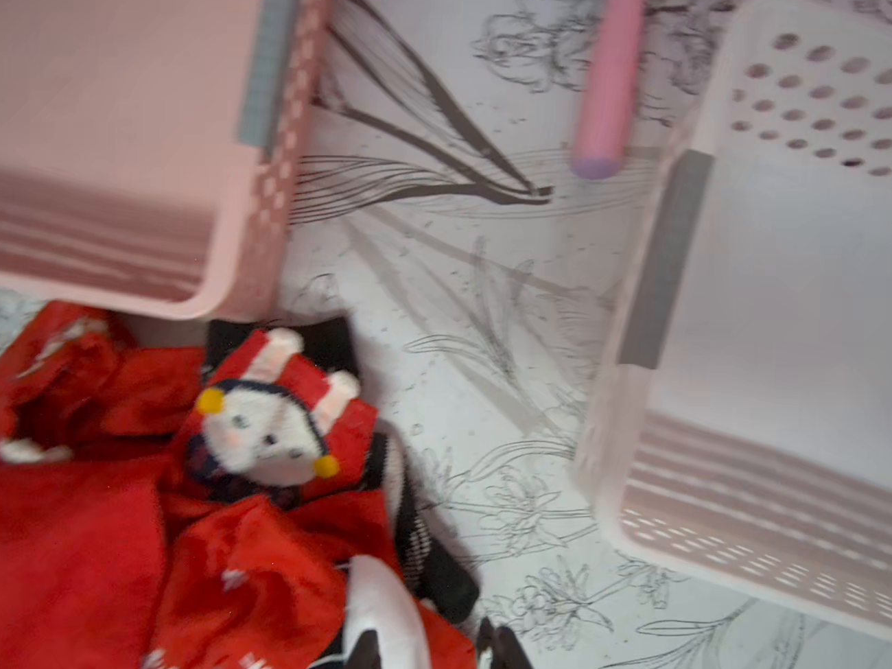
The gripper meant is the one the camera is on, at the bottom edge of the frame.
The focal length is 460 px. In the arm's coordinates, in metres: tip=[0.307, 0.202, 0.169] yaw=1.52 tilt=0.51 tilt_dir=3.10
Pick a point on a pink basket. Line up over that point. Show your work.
Pink basket: pixel (14, 146)
Going straight down, the gripper lands at: (438, 507)
Gap right in the image ≈ -0.236 m
Gap up in the image ≈ 0.183 m
Image right, in the arm's axes = (cos(yaw), sin(yaw)) = (cos(1.52), sin(1.52)) = (0.051, 0.999)
Image up, in the arm's axes = (-sin(yaw), cos(yaw)) = (-0.999, 0.051)
Move = gap right * image right + gap up * image up = -0.236 * (0.051, 0.999) + 0.183 * (-0.999, 0.051) = (-0.195, -0.226) m
Target = tip + move = (0.307, 0.202) + (-0.195, -0.226) = (0.112, -0.024) m
Length of the move = sqrt((-0.195)^2 + (-0.226)^2) = 0.298 m
Lined up before moving (within 0.02 m)? 0.298 >= 0.02, so no
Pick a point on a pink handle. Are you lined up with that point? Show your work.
Pink handle: pixel (608, 86)
Going straight down, the gripper lands at: (438, 507)
Gap right in the image ≈ 0.085 m
Gap up in the image ≈ 0.204 m
Image right, in the arm's axes = (cos(yaw), sin(yaw)) = (cos(1.52), sin(1.52)) = (0.051, 0.999)
Image up, in the arm's axes = (-sin(yaw), cos(yaw)) = (-0.999, 0.051)
Move = gap right * image right + gap up * image up = 0.085 * (0.051, 0.999) + 0.204 * (-0.999, 0.051) = (-0.199, 0.095) m
Target = tip + move = (0.307, 0.202) + (-0.199, 0.095) = (0.108, 0.297) m
Length of the move = sqrt((-0.199)^2 + 0.095^2) = 0.221 m
Lined up (within 0.02 m)? 0.221 >= 0.02, so no
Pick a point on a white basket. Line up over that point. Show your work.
White basket: pixel (842, 446)
Going straight down, the gripper lands at: (438, 507)
Gap right in the image ≈ 0.220 m
Gap up in the image ≈ 0.034 m
Image right, in the arm's axes = (cos(yaw), sin(yaw)) = (cos(1.52), sin(1.52)) = (0.051, 0.999)
Image up, in the arm's axes = (-sin(yaw), cos(yaw)) = (-0.999, 0.051)
Move = gap right * image right + gap up * image up = 0.220 * (0.051, 0.999) + 0.034 * (-0.999, 0.051) = (-0.023, 0.222) m
Target = tip + move = (0.307, 0.202) + (-0.023, 0.222) = (0.284, 0.424) m
Length of the move = sqrt((-0.023)^2 + 0.222^2) = 0.223 m
Lined up before moving (within 0.02 m)? 0.223 >= 0.02, so no
